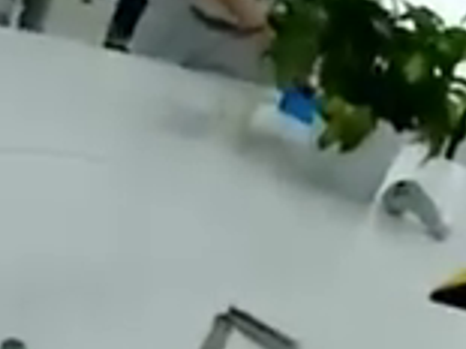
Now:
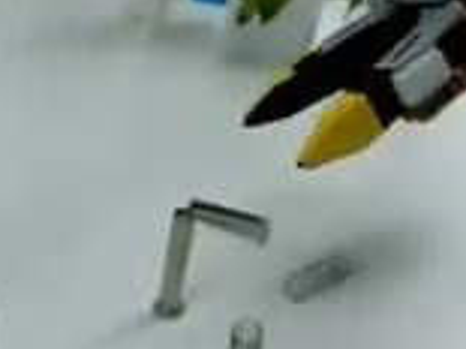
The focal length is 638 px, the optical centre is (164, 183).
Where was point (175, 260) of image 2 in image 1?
out of view
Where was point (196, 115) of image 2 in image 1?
[259, 227]
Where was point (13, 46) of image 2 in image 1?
[99, 110]
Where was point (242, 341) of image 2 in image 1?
out of view
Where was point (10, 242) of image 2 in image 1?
[54, 299]
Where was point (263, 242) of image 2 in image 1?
out of view
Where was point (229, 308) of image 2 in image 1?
out of view
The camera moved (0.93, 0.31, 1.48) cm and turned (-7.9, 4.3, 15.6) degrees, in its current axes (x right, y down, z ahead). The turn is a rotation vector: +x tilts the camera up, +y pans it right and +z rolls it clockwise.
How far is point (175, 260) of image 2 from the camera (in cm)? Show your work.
Match in image 1: out of view, so can't triangulate
Depth ≈ 31.4 cm
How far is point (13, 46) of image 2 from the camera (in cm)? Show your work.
Match in image 1: (99, 110)
Lens distortion: too large to triangulate
Depth ≈ 82.2 cm
